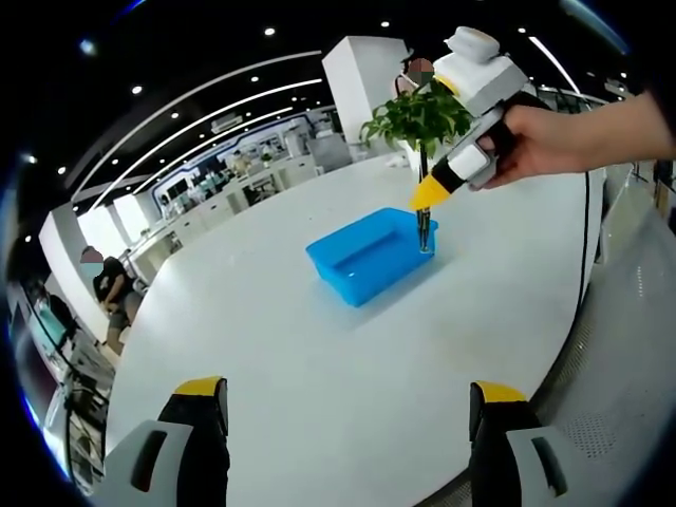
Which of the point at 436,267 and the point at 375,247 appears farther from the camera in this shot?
the point at 375,247

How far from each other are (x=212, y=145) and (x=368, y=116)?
3.457m

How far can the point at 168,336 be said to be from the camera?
0.348 meters

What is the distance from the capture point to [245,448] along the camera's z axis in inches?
6.38

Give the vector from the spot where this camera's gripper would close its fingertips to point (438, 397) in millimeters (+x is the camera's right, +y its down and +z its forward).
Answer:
(77, 54, 55)

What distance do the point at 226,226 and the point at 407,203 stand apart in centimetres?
75.4

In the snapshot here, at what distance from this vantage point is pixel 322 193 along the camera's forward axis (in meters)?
0.774

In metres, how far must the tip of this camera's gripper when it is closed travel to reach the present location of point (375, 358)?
0.115

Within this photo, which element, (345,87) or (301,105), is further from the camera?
(301,105)

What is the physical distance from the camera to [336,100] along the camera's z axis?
2683 mm

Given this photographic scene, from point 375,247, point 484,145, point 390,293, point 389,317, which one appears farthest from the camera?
point 375,247

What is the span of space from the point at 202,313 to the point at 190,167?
5036 mm

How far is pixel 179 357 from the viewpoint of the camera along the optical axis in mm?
291

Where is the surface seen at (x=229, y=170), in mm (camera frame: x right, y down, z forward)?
(-2590, -2216, 3922)

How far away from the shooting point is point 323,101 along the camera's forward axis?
4019mm

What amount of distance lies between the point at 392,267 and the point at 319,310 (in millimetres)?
115

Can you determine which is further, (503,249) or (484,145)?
(503,249)

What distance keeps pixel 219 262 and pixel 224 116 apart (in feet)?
16.113

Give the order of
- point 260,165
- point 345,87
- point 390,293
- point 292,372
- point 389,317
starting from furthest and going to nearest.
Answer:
point 260,165 > point 345,87 > point 390,293 > point 389,317 > point 292,372

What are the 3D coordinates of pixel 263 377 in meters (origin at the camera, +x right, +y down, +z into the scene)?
(-0.105, 0.125, 0.235)

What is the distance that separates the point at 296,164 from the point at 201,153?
3.123 metres

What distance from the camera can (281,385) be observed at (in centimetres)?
22.3

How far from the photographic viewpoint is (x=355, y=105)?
246.4 centimetres

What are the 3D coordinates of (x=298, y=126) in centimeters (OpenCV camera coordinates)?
(-118.5, -335.5, 418.2)

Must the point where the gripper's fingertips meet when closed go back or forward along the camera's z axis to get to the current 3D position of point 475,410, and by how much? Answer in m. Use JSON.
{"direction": "back", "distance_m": 0.041}

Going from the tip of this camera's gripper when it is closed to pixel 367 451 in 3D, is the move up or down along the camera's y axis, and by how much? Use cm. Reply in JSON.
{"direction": "down", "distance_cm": 9.4}

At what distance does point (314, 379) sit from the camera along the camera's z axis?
0.724 ft
